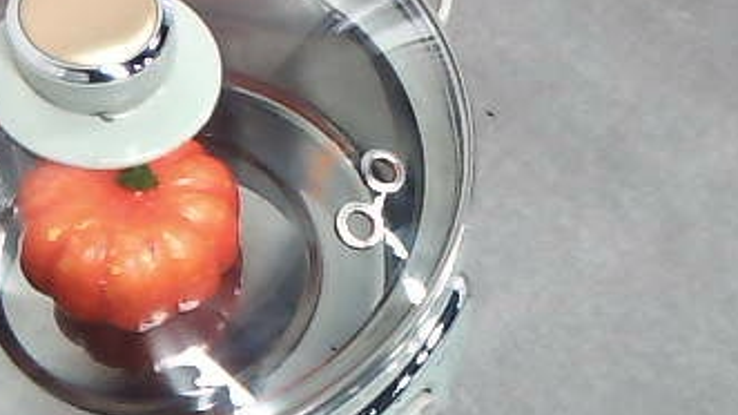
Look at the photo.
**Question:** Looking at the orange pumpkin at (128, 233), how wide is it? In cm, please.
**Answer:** 5 cm

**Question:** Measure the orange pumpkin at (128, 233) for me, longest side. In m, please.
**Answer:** 0.08 m

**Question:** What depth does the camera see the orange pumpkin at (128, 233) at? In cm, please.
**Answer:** 36 cm

